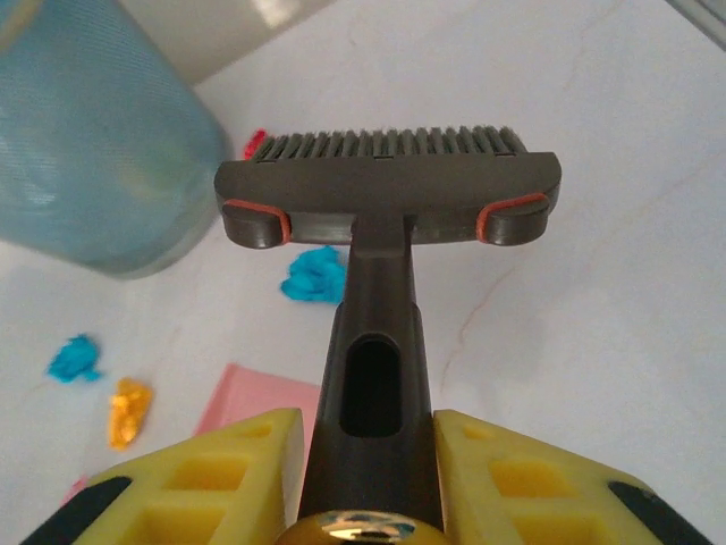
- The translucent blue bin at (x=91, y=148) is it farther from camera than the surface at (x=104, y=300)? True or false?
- False.
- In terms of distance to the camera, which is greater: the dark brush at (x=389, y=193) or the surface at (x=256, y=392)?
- The surface at (x=256, y=392).
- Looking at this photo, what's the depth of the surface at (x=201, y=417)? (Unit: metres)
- Approximately 0.373 metres.
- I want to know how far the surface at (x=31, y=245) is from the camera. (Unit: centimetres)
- Approximately 37.9 centimetres.
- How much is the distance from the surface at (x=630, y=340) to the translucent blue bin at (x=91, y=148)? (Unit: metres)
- Approximately 0.392 metres.
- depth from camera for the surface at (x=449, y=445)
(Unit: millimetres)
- Approximately 76 millimetres.
